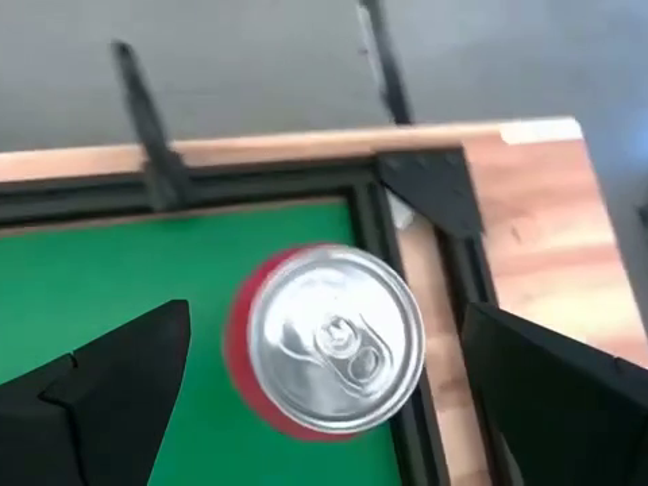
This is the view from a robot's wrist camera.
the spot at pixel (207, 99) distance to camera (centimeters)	101
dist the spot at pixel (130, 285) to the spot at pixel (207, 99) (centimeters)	87
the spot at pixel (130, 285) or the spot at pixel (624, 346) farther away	spot at pixel (624, 346)
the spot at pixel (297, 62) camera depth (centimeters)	111
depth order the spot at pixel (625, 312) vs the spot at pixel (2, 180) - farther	spot at pixel (625, 312)
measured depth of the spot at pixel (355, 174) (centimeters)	27
